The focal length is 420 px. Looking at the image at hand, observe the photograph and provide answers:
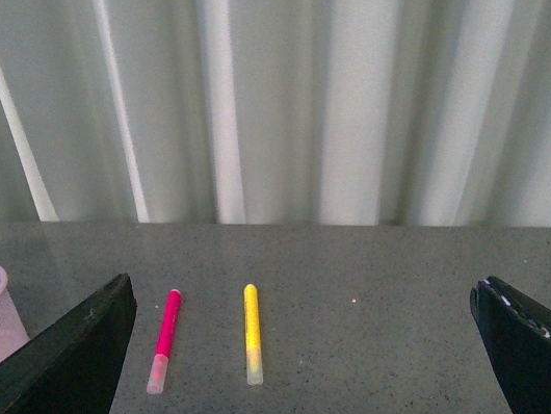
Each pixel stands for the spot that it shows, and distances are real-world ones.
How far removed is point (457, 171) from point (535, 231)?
0.555 feet

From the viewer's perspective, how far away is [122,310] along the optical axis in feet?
0.30

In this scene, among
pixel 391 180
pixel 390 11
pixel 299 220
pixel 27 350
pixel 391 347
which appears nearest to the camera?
pixel 27 350

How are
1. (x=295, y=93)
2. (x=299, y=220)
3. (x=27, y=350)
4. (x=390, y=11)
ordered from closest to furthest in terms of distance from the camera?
(x=27, y=350)
(x=390, y=11)
(x=295, y=93)
(x=299, y=220)

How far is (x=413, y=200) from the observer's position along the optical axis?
26.07 inches

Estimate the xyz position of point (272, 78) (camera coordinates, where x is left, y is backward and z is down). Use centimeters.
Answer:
(0.4, -54.9, -17.2)

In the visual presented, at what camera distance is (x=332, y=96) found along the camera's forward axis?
0.56m

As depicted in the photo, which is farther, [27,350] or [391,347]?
[391,347]

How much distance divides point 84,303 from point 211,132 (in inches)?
20.62

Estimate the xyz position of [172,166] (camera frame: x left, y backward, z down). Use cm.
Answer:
(16.0, -63.6, -6.2)

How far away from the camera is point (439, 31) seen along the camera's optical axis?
0.53 m

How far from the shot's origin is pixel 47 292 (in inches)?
20.50

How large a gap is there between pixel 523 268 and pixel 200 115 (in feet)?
1.63

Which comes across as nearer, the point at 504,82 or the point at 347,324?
the point at 347,324

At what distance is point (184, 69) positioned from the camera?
0.57 meters

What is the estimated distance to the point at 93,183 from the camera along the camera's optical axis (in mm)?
667

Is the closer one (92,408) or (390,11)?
(92,408)

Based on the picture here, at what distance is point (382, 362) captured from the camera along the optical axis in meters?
0.43

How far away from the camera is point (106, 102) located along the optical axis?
0.59 metres

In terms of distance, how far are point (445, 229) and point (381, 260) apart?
141 millimetres

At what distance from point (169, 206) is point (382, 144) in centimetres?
34.5

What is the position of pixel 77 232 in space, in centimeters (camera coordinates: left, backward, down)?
(31.0, -63.9, 4.0)

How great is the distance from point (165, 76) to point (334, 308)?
1.243 feet
